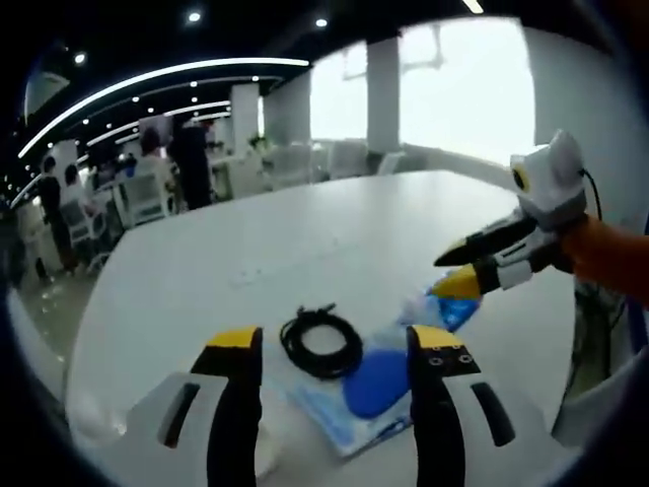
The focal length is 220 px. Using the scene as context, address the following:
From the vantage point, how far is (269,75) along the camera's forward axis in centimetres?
398.1

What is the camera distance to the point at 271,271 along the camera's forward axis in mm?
434

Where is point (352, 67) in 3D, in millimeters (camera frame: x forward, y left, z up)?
(2800, -320, 2887)

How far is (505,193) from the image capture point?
1198 millimetres

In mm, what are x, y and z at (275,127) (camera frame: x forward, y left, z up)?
(5383, 1647, 3136)

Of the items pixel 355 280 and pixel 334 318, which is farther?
pixel 355 280

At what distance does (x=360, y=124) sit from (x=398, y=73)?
3.659 ft

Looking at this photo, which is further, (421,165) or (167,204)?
(421,165)

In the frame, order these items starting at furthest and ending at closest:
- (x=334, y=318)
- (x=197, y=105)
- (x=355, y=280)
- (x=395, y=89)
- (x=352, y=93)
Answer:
(x=197, y=105) → (x=352, y=93) → (x=395, y=89) → (x=355, y=280) → (x=334, y=318)

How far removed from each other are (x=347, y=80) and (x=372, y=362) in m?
4.00

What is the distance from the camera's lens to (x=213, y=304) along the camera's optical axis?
335 mm

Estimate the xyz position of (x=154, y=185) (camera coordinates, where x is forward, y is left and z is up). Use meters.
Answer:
(1.623, 1.870, 0.553)

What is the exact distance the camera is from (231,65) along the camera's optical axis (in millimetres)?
3243

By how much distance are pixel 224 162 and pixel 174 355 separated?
2921 mm

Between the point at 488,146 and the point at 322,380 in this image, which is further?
the point at 488,146

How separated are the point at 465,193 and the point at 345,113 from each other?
303.1cm

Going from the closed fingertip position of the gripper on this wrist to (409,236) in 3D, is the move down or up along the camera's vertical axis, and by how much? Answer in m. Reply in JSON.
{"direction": "up", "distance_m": 0.054}

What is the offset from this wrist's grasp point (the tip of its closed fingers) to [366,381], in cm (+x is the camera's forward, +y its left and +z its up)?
(9.0, -4.2, -12.2)

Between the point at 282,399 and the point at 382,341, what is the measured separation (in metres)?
0.16

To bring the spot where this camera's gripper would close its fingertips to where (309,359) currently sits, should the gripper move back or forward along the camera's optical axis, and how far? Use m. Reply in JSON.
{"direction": "forward", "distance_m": 0.114}

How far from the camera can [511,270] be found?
5.20 inches

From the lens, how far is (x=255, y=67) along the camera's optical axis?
363.3 cm

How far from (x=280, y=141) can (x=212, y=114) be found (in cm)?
229.0

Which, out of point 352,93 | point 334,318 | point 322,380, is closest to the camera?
point 322,380

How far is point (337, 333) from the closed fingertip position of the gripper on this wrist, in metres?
0.20

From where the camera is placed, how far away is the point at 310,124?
13.765ft

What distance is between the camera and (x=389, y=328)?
0.949 ft
